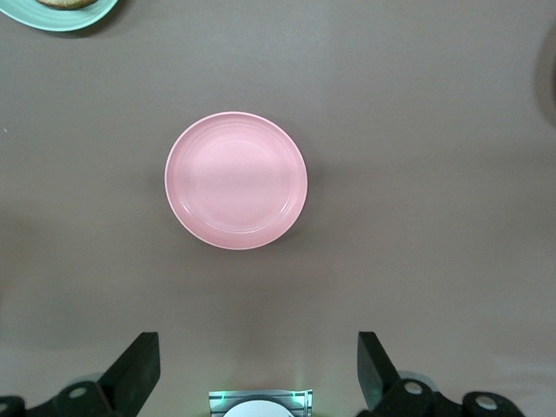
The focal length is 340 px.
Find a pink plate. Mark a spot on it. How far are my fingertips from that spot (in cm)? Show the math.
Where the fingertips would meet: at (259, 339), depth ≈ 16.4 cm
Pink plate: at (236, 182), depth ≈ 48.7 cm
Ahead = object depth − fingertip depth = 48.7 − 16.4 = 32.3 cm
Right of the fingertips ≈ -5.3 cm
Down from the fingertips ≈ -10.6 cm
Straight-line distance = √(ahead² + right² + down²) = √(32.3² + (-5.3)² + (-10.6)²) = 34.4 cm
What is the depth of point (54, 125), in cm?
45.3
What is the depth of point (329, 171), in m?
0.49
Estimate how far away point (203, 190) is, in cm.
48.7
